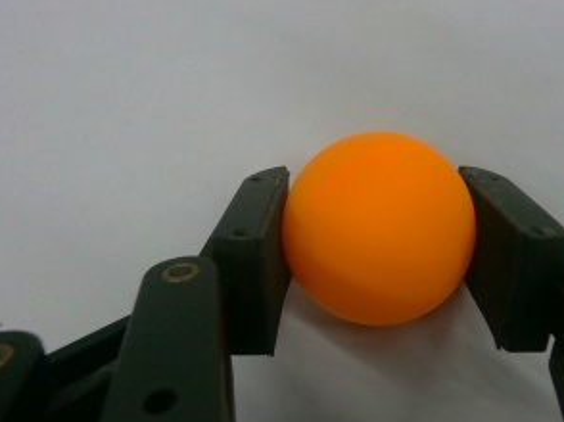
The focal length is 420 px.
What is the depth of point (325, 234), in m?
0.078
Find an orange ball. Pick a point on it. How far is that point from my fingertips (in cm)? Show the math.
Where the fingertips would meet: pixel (375, 235), depth ≈ 11.2 cm
Orange ball: pixel (378, 225), depth ≈ 7.6 cm
Forward = object depth - fingertip depth = 7.6 - 11.2 = -3.6 cm
Right of the fingertips ≈ -0.2 cm
Down from the fingertips ≈ -0.4 cm
Distance = √(forward² + right² + down²) = √((-3.6)² + (-0.2)² + (-0.4)²) = 3.6 cm
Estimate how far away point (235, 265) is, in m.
0.074
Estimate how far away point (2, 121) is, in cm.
12.0
